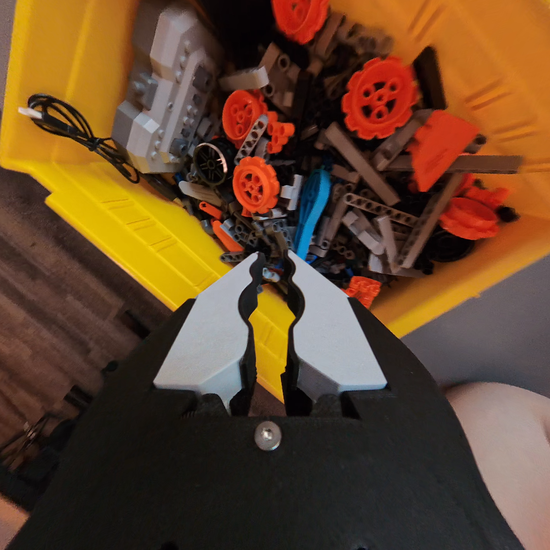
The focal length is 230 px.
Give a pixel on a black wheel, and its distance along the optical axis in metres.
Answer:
[211, 162], 0.178 metres

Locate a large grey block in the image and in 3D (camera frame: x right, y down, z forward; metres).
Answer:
(169, 89), at (-0.067, -0.119, 0.148)

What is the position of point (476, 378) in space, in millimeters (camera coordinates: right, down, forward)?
(213, 109, 244)

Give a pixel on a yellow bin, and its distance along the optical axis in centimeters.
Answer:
(134, 226), 17.9 centimeters

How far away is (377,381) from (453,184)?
15.4 centimetres

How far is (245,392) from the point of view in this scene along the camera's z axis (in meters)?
0.15

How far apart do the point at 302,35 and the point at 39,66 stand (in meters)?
0.15

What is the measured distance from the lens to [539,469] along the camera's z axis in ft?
0.57

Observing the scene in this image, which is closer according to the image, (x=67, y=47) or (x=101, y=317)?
(x=67, y=47)

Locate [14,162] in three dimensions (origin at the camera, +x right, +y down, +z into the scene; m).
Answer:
(-0.167, -0.072, 0.148)

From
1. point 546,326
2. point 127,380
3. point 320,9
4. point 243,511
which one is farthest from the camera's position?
point 546,326

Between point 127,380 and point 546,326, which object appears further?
point 546,326

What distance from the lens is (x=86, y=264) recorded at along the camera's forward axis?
1278 millimetres

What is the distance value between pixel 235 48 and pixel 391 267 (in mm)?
189

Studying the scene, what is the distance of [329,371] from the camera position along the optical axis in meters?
0.07

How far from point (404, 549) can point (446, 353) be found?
260mm

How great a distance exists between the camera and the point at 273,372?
18.1cm

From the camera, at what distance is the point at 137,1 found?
134mm

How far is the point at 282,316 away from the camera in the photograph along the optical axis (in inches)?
8.99

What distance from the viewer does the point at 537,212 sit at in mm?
146

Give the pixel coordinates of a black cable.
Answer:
[74, 128]
